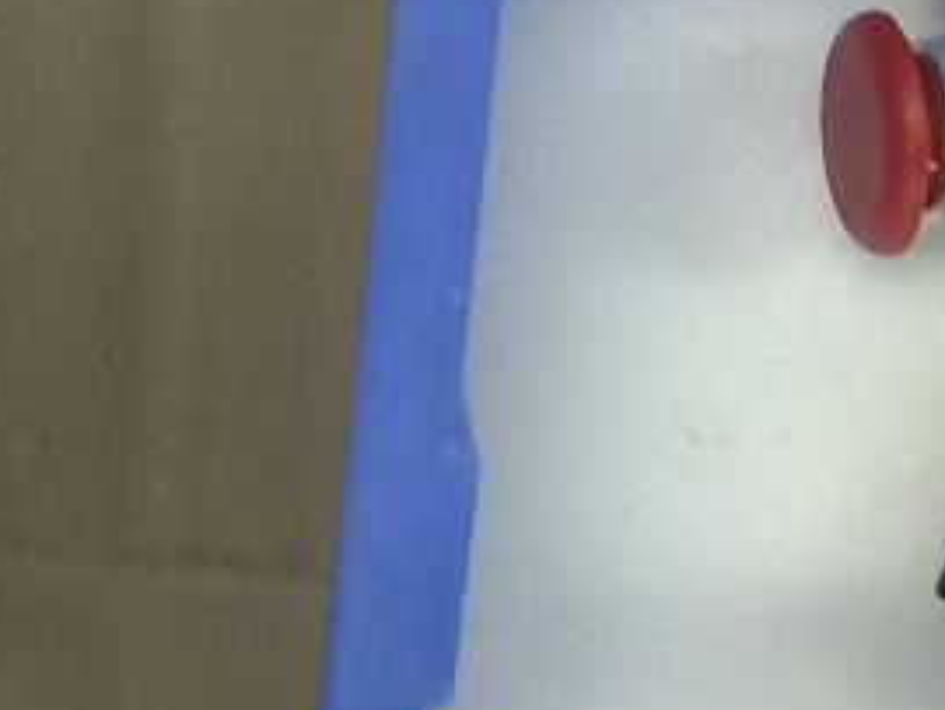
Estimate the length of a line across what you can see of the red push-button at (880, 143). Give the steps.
Physical span ≈ 3.7 cm
Endpoints: (880, 12), (880, 253)
Span in the image = 253 - 12 = 241 px
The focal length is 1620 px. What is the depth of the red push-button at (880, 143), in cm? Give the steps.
Distance from the camera = focal length · physical span / span in the image = 1620 · 3.7 / 241 = 24.9 cm
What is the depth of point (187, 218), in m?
0.303
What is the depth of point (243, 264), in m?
0.303
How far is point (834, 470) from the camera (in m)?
0.282
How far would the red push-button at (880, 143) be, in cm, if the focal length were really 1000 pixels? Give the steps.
Distance from the camera = focal length · physical span / span in the image = 1000 · 3.7 / 241 = 15.4 cm
